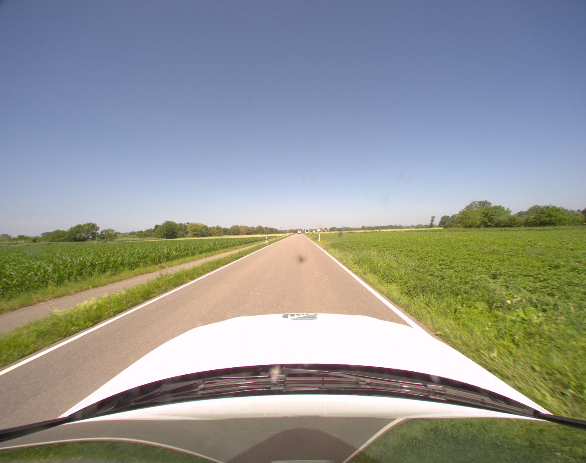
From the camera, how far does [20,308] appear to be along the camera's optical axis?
6.14 m

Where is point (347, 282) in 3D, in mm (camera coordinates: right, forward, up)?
(1481, 6414, -1523)

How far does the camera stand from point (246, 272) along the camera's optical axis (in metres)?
8.75

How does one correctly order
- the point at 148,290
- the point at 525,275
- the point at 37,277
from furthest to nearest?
the point at 37,277, the point at 525,275, the point at 148,290

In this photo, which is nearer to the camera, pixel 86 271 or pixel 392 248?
pixel 86 271

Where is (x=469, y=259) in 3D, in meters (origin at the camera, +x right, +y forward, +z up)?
(6.95, 8.86, -1.18)

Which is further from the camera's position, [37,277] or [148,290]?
[37,277]

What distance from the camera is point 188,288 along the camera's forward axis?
21.4 ft

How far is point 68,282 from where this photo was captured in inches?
338

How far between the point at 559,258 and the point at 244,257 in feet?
50.4

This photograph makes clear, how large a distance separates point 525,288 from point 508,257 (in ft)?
20.0

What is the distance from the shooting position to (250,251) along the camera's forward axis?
18.0 m

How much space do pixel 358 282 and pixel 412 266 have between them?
3.25m

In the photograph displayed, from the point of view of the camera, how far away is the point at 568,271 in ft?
23.0

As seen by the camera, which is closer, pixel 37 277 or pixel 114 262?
pixel 37 277

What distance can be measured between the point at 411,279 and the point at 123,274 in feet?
39.1

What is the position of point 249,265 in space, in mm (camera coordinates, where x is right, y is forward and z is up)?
(-2332, 10645, -1669)

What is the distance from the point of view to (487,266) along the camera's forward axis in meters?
8.16

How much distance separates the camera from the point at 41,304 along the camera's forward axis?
6.57 m

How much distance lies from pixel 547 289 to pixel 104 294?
12.0 metres

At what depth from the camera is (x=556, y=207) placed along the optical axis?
258ft

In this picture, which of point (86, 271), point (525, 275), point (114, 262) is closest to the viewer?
point (525, 275)

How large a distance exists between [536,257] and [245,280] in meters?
12.8
